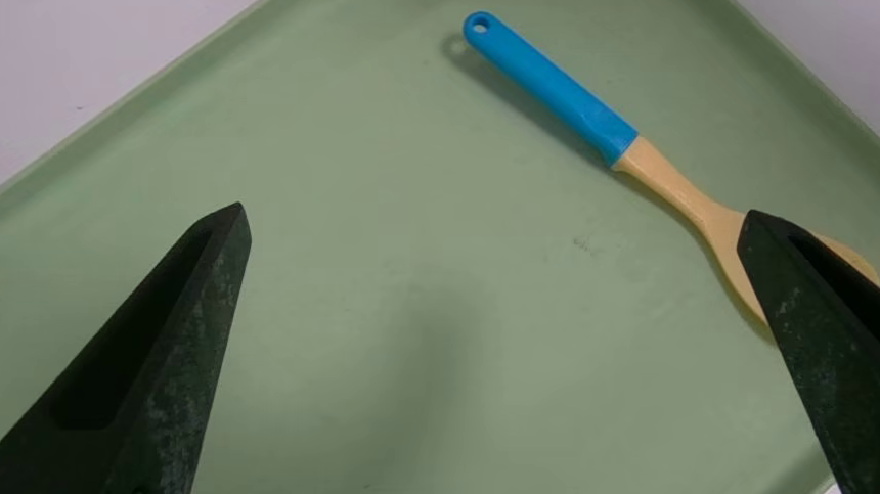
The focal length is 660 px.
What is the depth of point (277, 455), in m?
0.234
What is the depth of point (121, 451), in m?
0.071
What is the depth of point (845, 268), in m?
0.101
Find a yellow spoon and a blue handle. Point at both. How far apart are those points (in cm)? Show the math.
Yellow spoon: pixel (627, 149), depth ≈ 24.3 cm
Blue handle: pixel (595, 122), depth ≈ 24.4 cm
Gap in the image plane ≈ 1.6 cm
Depth gap = 24.4 − 24.3 = 0.1 cm
Distance = √(gap in the image plane² + depth gap²) = √(1.6² + 0.1²) = 1.6 cm
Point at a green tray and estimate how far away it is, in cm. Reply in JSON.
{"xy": [509, 420], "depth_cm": 23.4}
